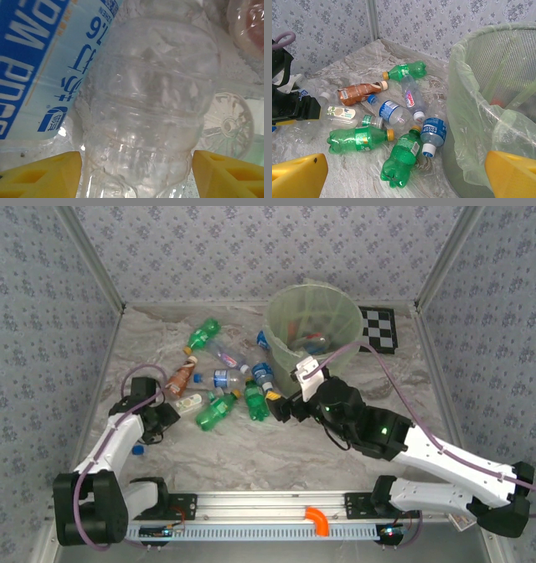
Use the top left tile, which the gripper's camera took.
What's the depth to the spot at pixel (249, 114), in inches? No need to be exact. The spot at pixel (249, 114) sits about 6 in away.
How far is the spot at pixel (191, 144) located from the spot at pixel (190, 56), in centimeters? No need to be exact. 7 cm or so.
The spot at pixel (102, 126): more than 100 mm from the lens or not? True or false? True
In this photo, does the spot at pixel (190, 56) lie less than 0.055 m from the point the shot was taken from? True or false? False
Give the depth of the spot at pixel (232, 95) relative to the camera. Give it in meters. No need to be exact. About 0.14 m.
